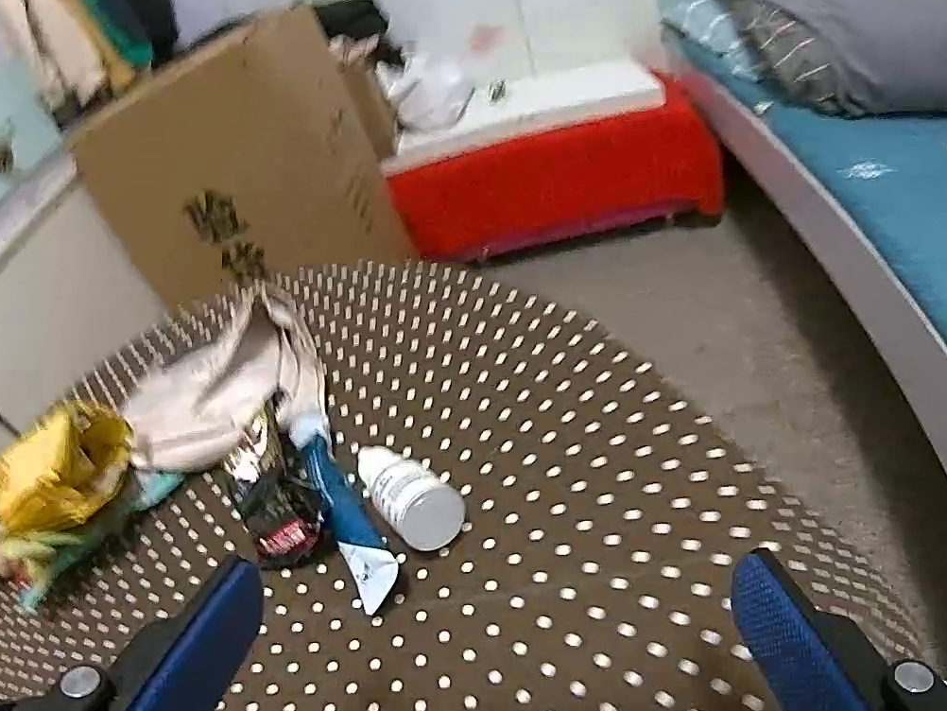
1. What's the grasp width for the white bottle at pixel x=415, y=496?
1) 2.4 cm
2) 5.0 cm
1) 2.4 cm
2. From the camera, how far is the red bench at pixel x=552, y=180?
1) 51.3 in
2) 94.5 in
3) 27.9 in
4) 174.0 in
1) 51.3 in
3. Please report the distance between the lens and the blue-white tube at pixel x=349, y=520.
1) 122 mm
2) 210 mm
2) 210 mm
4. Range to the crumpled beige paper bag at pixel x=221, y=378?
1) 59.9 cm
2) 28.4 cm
2) 28.4 cm
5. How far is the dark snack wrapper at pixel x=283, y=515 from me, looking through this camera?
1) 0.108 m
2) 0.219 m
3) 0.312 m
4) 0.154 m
2) 0.219 m
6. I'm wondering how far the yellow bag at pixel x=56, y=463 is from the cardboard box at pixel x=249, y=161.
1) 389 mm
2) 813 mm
2) 813 mm
